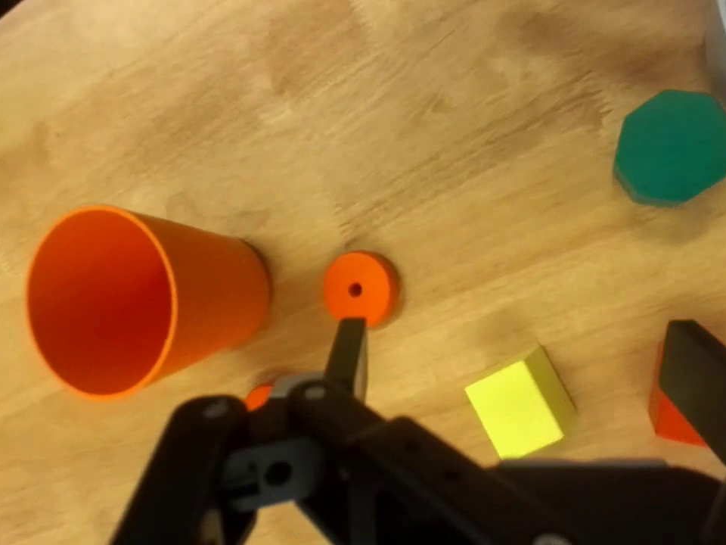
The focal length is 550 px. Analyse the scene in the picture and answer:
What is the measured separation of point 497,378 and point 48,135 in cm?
30.2

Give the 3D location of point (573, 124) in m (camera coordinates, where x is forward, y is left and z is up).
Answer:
(0.234, -0.091, 0.064)

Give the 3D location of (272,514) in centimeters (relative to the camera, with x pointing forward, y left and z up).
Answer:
(29.8, 4.7, -12.8)

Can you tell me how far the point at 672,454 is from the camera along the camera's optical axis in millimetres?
222

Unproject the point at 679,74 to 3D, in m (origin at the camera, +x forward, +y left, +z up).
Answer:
(0.217, -0.129, 0.081)

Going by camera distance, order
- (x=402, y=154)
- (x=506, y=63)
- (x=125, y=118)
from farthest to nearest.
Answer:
(x=125, y=118), (x=402, y=154), (x=506, y=63)

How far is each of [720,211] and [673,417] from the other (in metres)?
0.085

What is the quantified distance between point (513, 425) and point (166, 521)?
0.164 m

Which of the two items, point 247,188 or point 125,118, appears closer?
point 247,188

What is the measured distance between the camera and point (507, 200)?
24.6cm

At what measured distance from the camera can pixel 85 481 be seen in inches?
13.73

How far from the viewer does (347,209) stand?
0.908ft

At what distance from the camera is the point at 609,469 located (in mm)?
92

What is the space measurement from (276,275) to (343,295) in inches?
1.78

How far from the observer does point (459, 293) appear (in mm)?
256

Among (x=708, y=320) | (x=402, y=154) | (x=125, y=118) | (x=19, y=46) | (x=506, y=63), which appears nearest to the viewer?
(x=708, y=320)

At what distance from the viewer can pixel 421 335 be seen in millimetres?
264

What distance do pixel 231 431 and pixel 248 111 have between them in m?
0.226

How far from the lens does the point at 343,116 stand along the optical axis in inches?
10.85

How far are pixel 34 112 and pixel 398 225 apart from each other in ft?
0.797

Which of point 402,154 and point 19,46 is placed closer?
point 402,154

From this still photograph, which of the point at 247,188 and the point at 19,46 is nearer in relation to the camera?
the point at 247,188

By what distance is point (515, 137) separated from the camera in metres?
0.244
